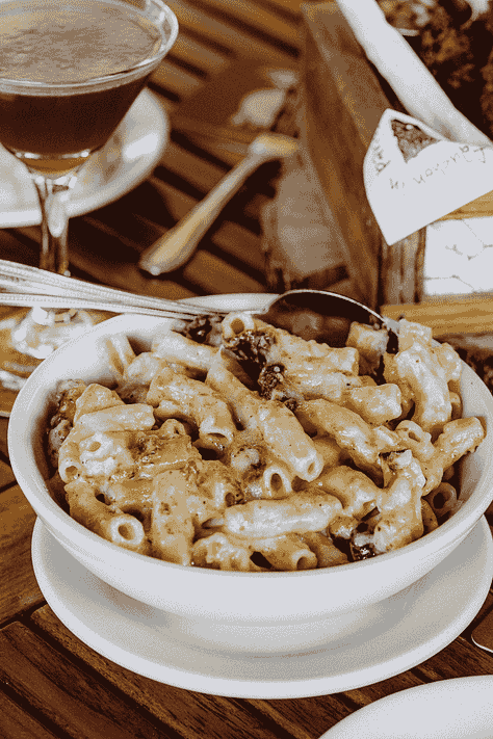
- Can you estimate how wide the pasta tube @ [282, 516] actually is?
- 0.012m
- What's the distance from my viewpoint to the glass stem?
A: 0.596m B: 0.156m C: 0.305m
- A
- open gripper how much for the glass stem?
- 0.012m
- Work out how long the pasta tube @ [282, 516] is.
A: 0.063m B: 0.041m
- B
- Looking at this photo, what's the depth of the pasta tube @ [282, 516]?
A: 0.437m B: 0.291m
- A
